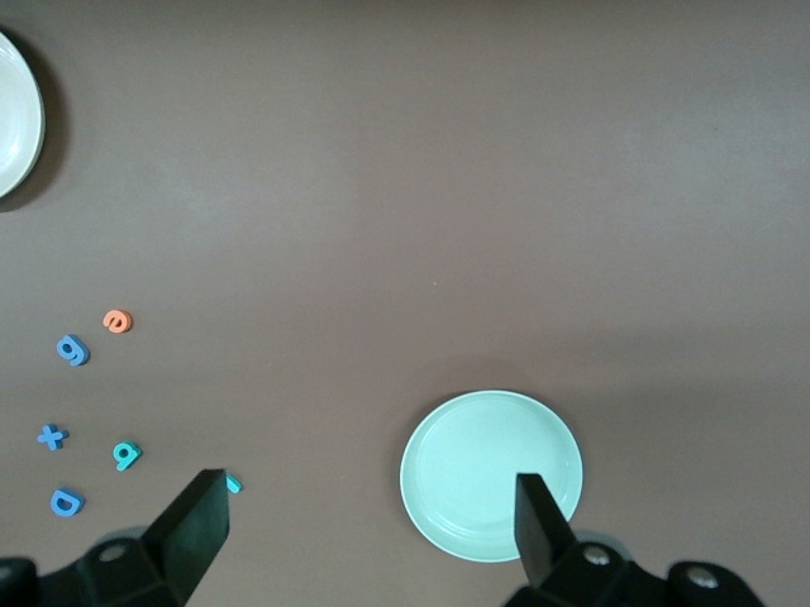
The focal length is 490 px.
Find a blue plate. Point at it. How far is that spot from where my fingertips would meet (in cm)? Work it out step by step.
Where the fingertips would meet: pixel (375, 483), depth ≈ 16.4 cm
Blue plate: pixel (485, 436), depth ≈ 54.8 cm
Forward = object depth - fingertip depth = 54.8 - 16.4 = 38.4 cm
Right of the fingertips ≈ 9.7 cm
Down from the fingertips ≈ 8.8 cm
Total distance = √(forward² + right² + down²) = √(38.4² + 9.7² + 8.8²) = 40.6 cm
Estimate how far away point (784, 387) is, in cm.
53.5
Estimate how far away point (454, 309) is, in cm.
53.4
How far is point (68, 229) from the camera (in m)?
0.531
